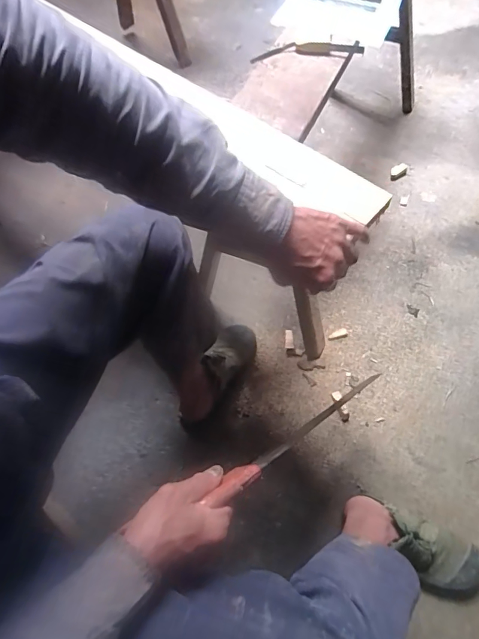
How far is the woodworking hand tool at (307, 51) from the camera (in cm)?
70.2
